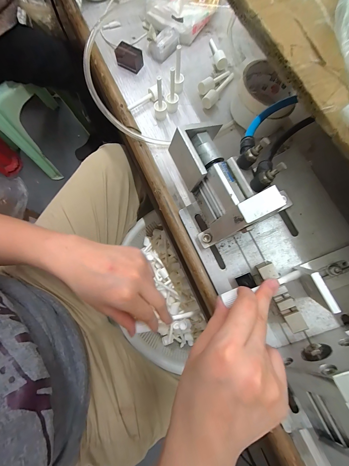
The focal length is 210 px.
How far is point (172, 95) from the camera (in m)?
0.289
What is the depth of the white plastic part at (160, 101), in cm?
29.5
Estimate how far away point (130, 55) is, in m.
0.324
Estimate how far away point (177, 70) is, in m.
0.297
